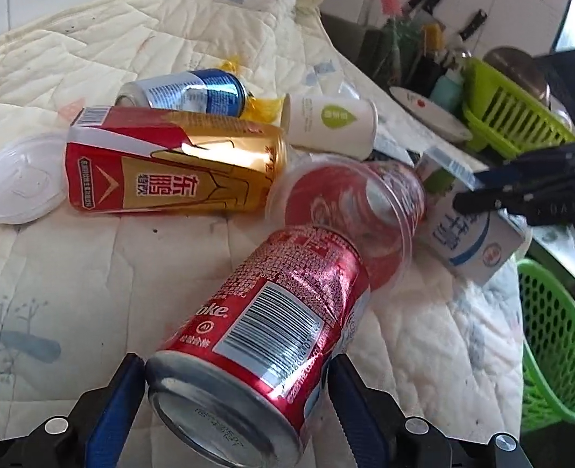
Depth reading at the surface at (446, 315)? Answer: roughly 231mm
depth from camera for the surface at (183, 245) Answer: roughly 205mm
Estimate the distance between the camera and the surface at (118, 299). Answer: roughly 164mm
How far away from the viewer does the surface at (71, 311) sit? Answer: roughly 149mm
